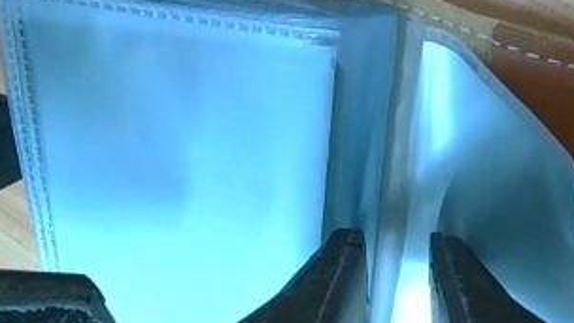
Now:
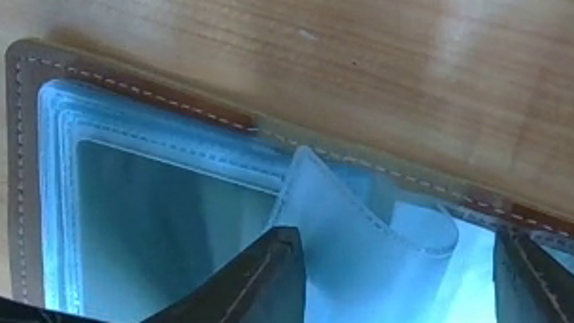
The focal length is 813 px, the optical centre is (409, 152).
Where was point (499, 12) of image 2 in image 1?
out of view
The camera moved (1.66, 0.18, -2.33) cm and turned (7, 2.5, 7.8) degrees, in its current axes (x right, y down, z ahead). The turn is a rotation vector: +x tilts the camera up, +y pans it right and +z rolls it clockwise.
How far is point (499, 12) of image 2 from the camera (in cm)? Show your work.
Same point in image 1: out of view, so can't triangulate
Estimated depth: about 13.7 cm
